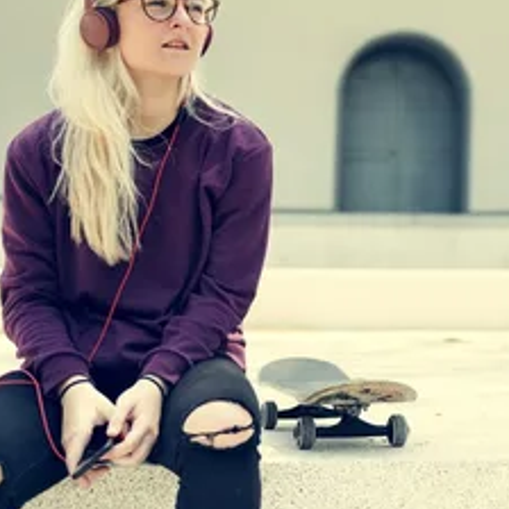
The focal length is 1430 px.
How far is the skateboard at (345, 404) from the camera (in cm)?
328.8
